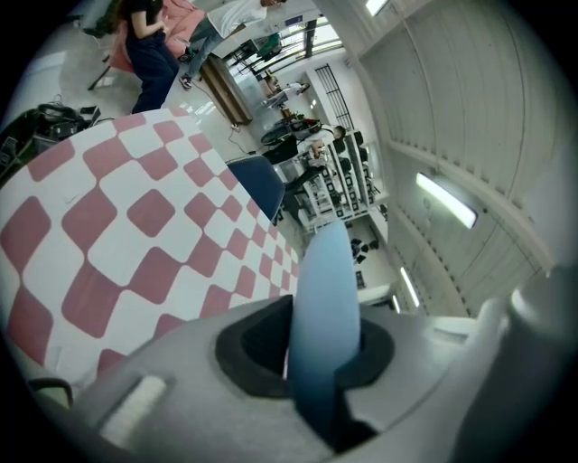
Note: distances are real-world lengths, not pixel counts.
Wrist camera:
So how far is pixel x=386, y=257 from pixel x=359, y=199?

2.66m

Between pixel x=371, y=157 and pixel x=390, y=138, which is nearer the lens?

Pixel x=390, y=138

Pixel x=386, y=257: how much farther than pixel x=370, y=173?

1.61m

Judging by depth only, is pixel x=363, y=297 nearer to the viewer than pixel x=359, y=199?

No

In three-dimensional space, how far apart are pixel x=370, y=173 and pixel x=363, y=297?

4.22m

